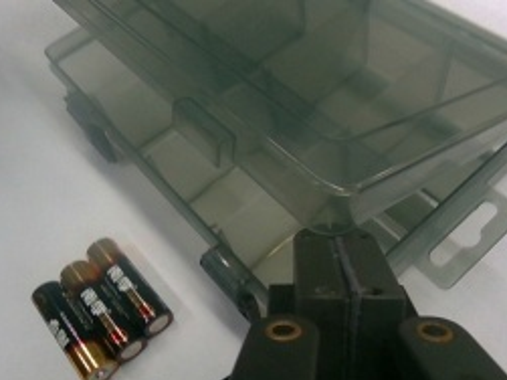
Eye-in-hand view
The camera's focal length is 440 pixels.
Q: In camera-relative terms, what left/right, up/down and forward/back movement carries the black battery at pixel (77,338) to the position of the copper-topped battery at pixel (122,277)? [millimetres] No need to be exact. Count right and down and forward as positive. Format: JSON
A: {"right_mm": 14, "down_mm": -23, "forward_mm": 10}
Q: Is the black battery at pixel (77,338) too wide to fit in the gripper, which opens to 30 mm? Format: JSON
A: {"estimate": false}
